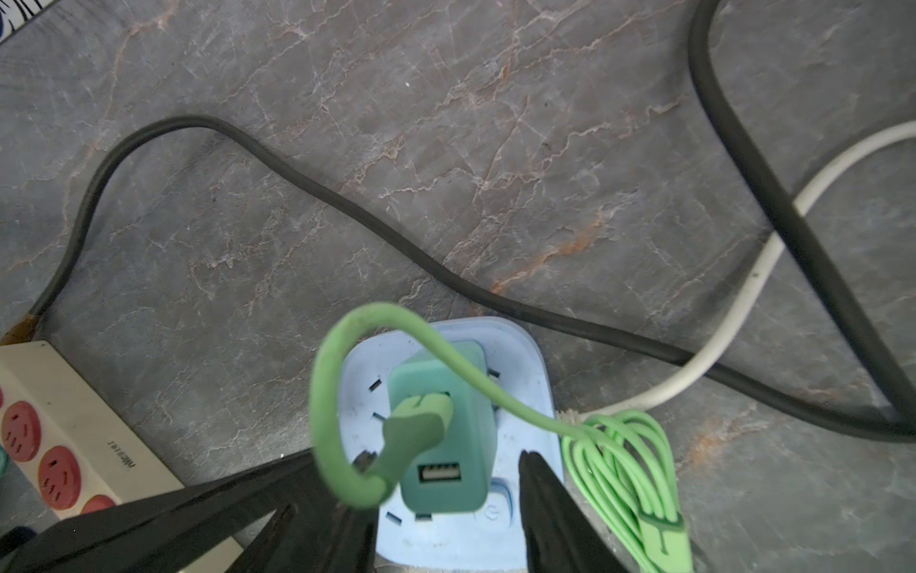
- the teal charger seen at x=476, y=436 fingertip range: 0.6 inches
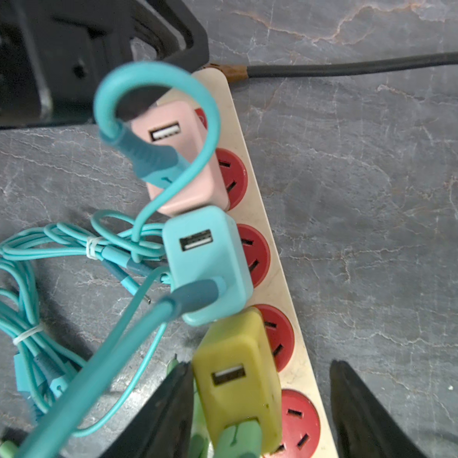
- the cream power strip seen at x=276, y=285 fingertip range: 2.2 inches
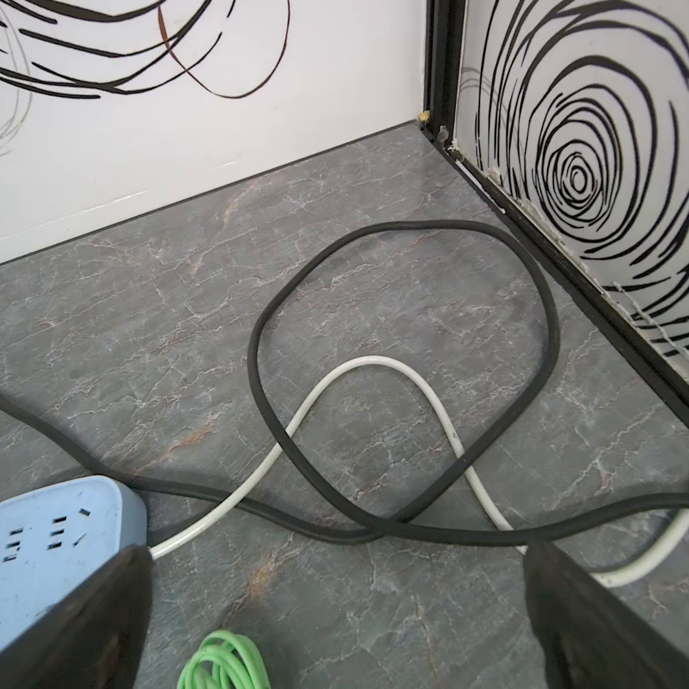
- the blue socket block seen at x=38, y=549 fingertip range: 8.1 inches
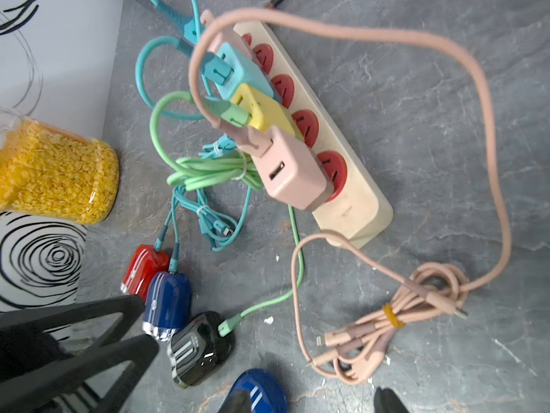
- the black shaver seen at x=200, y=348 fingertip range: 8.1 inches
